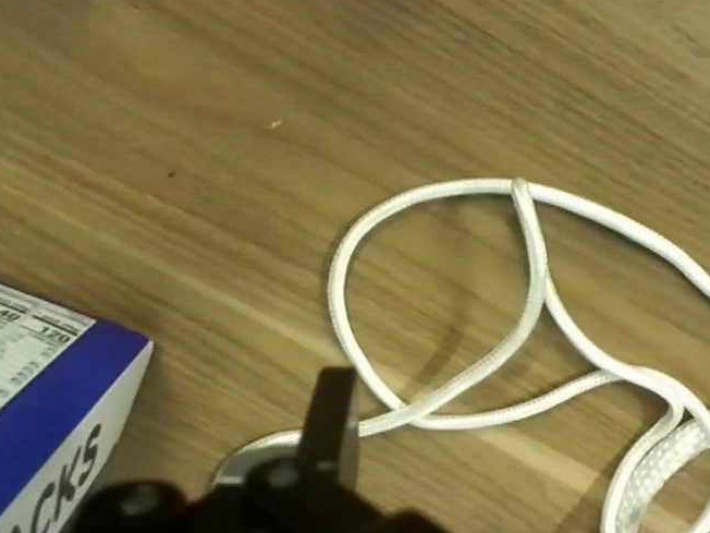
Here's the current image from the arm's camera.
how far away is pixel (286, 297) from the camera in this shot I'd estimate 0.330 meters.
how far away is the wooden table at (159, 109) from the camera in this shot I'd estimate 0.310 meters.
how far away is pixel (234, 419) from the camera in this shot I'd estimate 0.348 meters.
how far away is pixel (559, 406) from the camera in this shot I'd estimate 0.339 meters.
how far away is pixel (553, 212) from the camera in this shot I'd estimate 0.313 meters.
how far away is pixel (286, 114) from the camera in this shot I'd estimate 0.308 meters.
